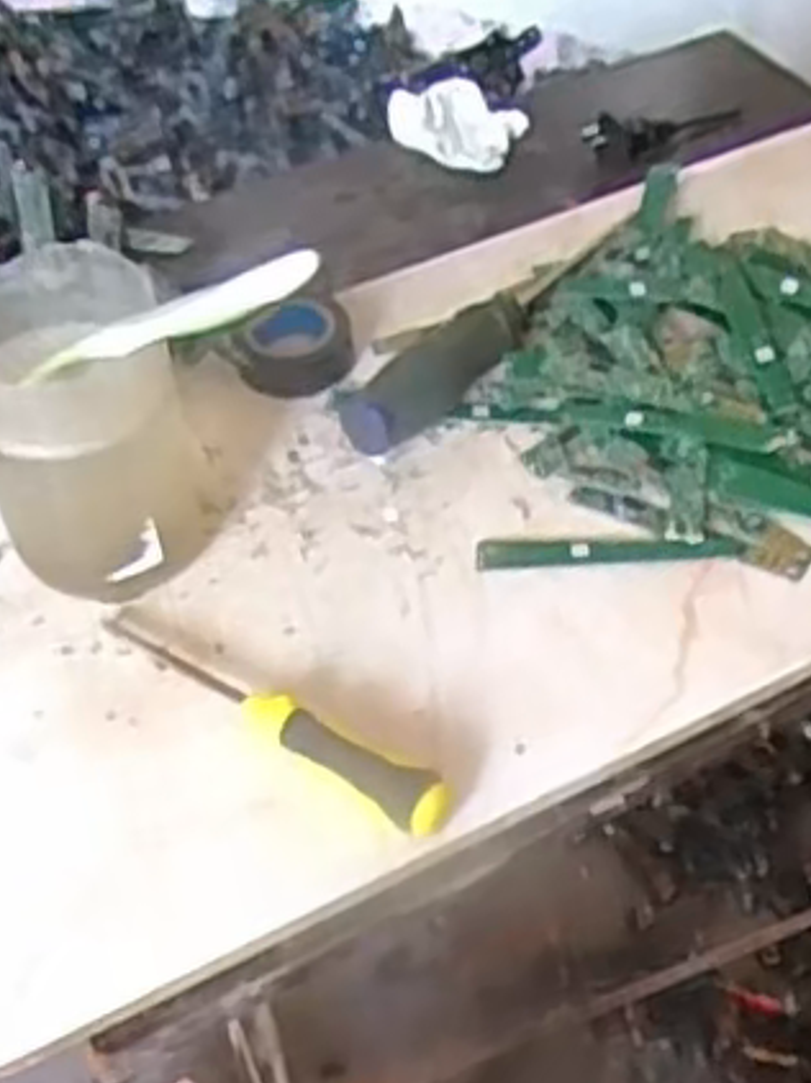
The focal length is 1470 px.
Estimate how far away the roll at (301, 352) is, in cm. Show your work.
Edges: (231, 346), (354, 346)
Real span parallel to the image plane: about 5.4 cm
Apparent span = 354 - 231 = 123 px
Depth = focal length * real span / apparent span = 1470 * 5.4 / 123 = 64.5 cm
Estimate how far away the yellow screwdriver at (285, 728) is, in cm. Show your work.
Edges: (107, 627), (450, 805)
Real span parallel to the image plane: about 13.3 cm
Apparent span = sqrt((450 - 107)^2 + (805 - 627)^2) = 386 px
Depth = focal length * real span / apparent span = 1470 * 13.3 / 386 = 50.7 cm
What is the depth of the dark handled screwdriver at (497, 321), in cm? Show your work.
Edges: (346, 436), (634, 217)
Real span parallel to the image plane: about 15.6 cm
Apparent span = sqrt((634 - 346)^2 + (436 - 217)^2) = 362 px
Depth = focal length * real span / apparent span = 1470 * 15.6 / 362 = 63.3 cm
